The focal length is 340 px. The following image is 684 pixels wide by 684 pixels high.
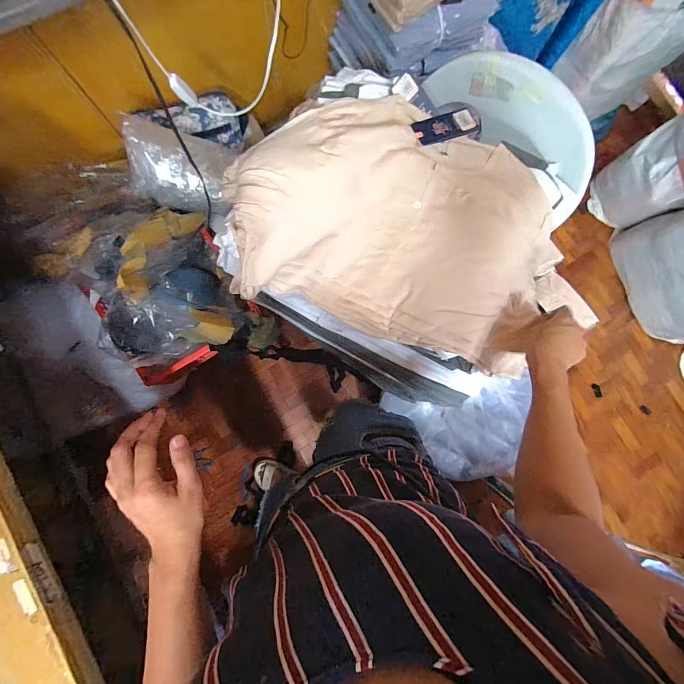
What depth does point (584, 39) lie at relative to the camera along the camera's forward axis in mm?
1119

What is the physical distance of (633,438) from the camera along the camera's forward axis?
1261mm

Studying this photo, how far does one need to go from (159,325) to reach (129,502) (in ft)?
1.64

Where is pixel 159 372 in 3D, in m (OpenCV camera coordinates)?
(-0.452, 0.076, 0.833)

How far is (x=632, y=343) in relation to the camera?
1.29 metres

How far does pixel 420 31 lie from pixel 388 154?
36.3cm

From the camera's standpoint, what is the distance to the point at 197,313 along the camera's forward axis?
68.8cm

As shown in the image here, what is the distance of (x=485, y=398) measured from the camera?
107.6 centimetres

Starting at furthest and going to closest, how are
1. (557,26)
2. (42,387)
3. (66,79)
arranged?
(557,26)
(42,387)
(66,79)

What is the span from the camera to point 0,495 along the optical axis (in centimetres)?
38.0

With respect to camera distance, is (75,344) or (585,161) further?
(75,344)

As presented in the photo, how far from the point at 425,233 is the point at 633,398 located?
49.43 inches

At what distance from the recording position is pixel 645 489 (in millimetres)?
1242

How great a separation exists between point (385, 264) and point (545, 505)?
409mm

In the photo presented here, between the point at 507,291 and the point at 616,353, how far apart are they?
1.09m

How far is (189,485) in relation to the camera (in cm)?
30.0

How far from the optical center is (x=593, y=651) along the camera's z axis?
0.14 meters

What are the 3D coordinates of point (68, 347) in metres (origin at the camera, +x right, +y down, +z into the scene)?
(-0.815, 0.016, 1.005)

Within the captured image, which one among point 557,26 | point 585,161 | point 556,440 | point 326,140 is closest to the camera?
point 556,440

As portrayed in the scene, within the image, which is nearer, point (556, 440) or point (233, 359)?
point (556, 440)

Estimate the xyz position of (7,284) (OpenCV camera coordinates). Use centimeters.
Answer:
(-83.6, -14.4, 84.3)

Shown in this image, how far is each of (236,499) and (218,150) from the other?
107.2 centimetres

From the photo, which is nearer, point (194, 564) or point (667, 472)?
point (194, 564)
